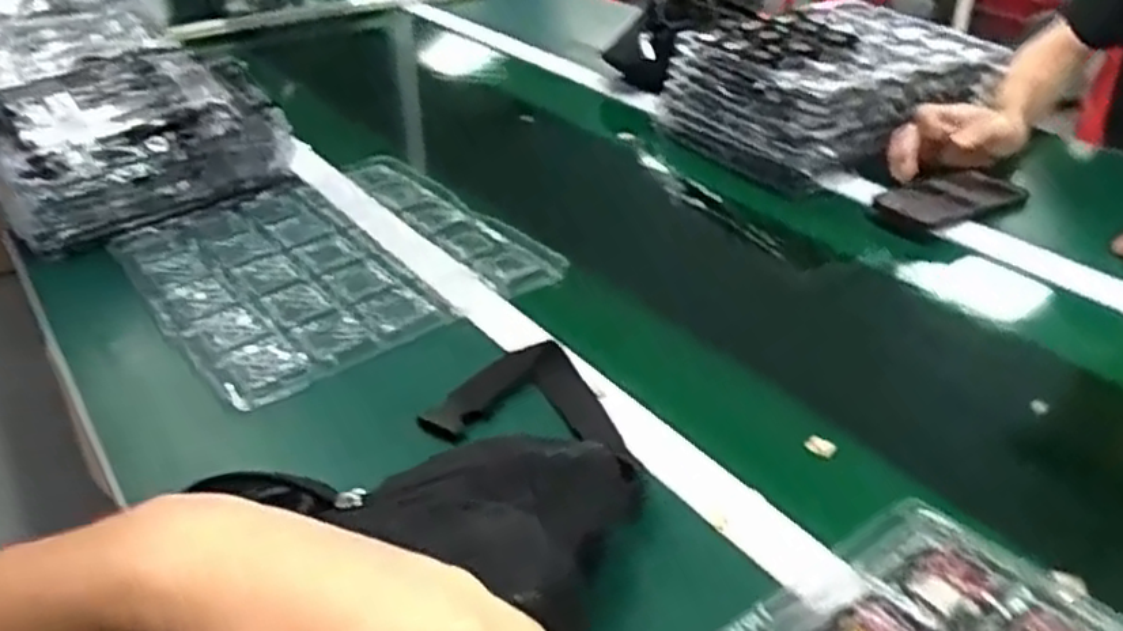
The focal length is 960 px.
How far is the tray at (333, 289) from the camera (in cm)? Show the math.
Edges: (108, 248), (566, 265)
Actual span: about 43.4 cm
Span in pixels = sqrt((566 - 108)^2 + (265 - 248)^2) = 458 px
Distance from the camera = focal length * actual span / span in pixels = 960 * 43.4 / 458 = 91.0 cm
